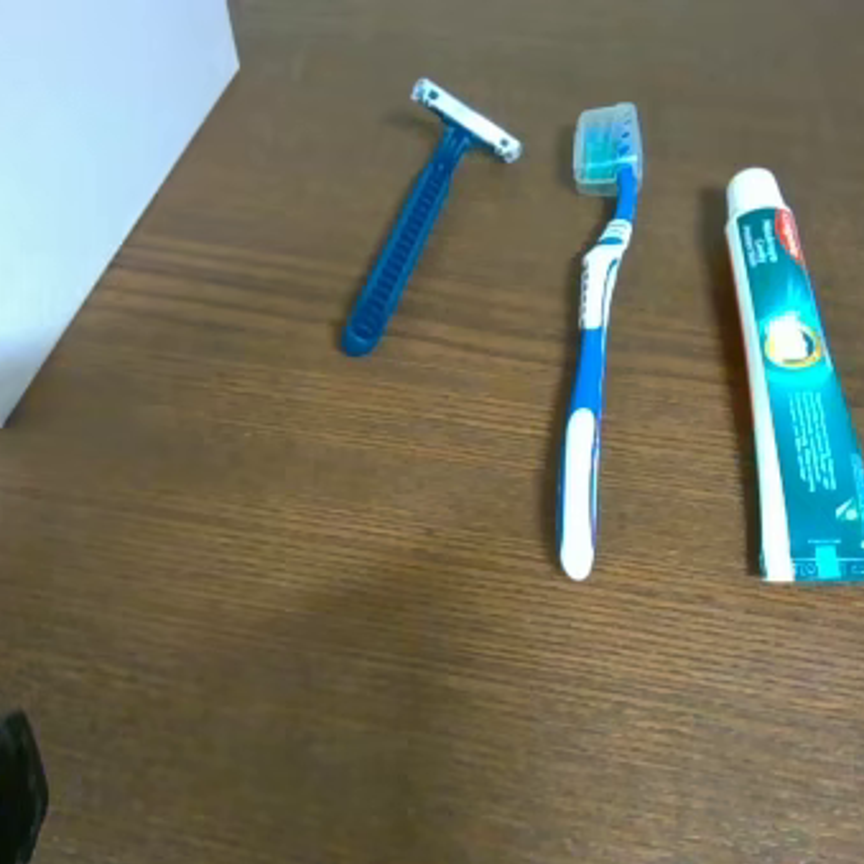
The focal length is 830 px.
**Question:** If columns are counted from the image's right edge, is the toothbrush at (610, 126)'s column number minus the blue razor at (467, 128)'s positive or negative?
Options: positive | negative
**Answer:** negative

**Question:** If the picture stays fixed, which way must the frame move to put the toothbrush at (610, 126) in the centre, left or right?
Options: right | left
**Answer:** right

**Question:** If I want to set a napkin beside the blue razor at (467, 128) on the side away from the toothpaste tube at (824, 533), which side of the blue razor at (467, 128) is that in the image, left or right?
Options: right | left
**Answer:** left

